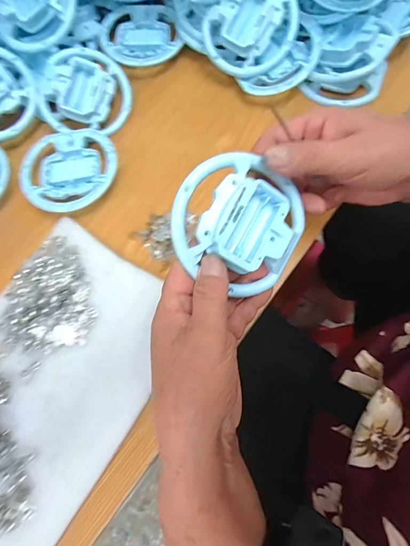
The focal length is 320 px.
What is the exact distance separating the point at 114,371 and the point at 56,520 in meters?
0.12

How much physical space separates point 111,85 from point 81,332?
0.936ft

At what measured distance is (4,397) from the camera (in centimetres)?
29.1

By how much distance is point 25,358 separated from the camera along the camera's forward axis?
0.30 meters

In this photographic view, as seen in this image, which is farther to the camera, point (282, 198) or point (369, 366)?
point (369, 366)

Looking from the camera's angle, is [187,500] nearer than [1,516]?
Yes

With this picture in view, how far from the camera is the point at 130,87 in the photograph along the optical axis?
383 mm

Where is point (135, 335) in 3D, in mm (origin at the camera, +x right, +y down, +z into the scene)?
(-65, 59, 298)

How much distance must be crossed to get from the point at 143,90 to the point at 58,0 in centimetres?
12.1

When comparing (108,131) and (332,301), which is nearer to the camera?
(108,131)

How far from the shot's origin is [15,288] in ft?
1.05

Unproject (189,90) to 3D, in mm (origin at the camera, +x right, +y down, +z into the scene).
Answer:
(-19, -228, 396)

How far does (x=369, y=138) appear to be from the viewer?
21.3 cm

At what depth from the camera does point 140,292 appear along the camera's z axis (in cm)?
31.0

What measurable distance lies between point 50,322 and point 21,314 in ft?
0.11

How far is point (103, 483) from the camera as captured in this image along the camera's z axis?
0.27 meters

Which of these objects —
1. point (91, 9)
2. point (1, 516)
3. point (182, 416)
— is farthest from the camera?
point (91, 9)

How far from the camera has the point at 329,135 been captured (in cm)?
23.4

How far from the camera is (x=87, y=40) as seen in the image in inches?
15.82

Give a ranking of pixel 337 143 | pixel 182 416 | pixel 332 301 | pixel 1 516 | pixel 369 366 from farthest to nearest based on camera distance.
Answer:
1. pixel 332 301
2. pixel 369 366
3. pixel 1 516
4. pixel 337 143
5. pixel 182 416

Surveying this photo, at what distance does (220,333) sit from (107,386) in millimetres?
152

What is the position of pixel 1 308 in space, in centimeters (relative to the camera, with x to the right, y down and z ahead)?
(-20.3, 3.6, 31.7)

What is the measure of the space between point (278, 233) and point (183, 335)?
0.328 feet
